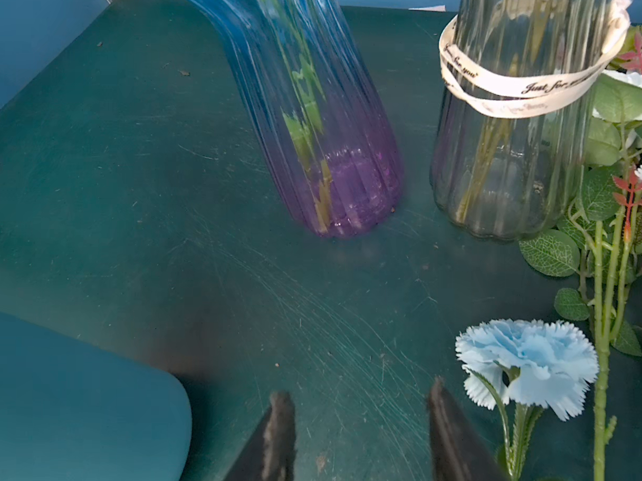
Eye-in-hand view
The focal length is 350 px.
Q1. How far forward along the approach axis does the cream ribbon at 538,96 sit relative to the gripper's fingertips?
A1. about 11.5 centimeters

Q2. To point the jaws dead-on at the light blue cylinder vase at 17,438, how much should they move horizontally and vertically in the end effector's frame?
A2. left 13.4 centimeters / down 4.8 centimeters

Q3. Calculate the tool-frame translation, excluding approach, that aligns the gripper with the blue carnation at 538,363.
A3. right 9.8 centimeters / down 6.2 centimeters

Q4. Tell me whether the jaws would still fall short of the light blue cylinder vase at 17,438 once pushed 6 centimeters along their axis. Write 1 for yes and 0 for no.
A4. 0

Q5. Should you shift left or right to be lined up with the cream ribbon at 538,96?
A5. right

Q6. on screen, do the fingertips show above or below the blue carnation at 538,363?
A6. below

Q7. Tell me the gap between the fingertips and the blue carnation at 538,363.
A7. about 13.8 centimeters

